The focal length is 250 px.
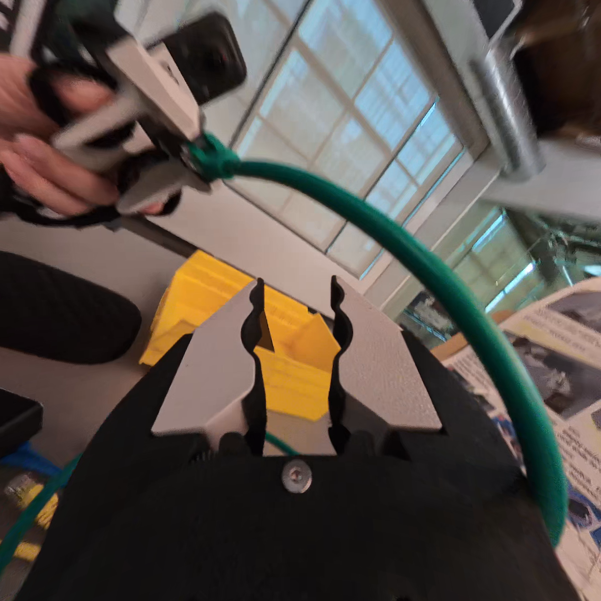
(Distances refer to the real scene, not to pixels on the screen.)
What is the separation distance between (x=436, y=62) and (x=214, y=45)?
11.470ft

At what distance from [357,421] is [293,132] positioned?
302.2 centimetres

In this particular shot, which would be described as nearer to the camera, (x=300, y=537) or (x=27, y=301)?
(x=300, y=537)

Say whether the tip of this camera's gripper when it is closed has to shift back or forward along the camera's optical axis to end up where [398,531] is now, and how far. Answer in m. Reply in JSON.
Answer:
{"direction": "back", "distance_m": 0.111}

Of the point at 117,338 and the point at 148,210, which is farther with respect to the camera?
the point at 117,338

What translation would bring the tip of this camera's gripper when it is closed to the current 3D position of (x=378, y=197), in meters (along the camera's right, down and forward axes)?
(0.976, -1.275, 2.992)

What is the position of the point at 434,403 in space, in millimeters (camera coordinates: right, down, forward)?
(36, 28, 68)

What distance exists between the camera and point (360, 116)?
2.651m

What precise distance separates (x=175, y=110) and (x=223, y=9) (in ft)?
9.729

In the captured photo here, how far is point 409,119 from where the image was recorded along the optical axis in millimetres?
2806

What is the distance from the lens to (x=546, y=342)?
0.355 metres

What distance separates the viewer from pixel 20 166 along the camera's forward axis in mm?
140

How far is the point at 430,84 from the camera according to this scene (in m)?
2.633

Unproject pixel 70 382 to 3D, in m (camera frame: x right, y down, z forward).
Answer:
(-0.220, 0.079, 0.242)

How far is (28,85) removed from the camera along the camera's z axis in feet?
0.393

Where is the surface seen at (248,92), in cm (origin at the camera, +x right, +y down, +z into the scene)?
(-47.0, -188.0, 227.6)

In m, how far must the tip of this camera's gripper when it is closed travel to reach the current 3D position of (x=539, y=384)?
0.382

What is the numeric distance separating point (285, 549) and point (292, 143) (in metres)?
3.038

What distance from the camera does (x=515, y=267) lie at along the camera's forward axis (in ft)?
14.946

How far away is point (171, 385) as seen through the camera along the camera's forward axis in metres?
0.074

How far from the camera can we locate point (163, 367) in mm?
80

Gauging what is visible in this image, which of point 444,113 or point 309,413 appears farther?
point 444,113

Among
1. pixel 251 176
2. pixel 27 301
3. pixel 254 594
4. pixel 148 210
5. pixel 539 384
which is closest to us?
pixel 254 594

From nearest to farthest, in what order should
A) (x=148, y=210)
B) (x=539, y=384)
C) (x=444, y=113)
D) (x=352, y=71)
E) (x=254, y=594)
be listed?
1. (x=254, y=594)
2. (x=148, y=210)
3. (x=539, y=384)
4. (x=352, y=71)
5. (x=444, y=113)

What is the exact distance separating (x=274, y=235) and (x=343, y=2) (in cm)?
207.6

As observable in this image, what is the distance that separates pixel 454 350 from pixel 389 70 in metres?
3.235

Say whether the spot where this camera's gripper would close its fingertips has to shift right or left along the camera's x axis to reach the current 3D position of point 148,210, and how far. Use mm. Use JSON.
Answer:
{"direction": "left", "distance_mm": 95}
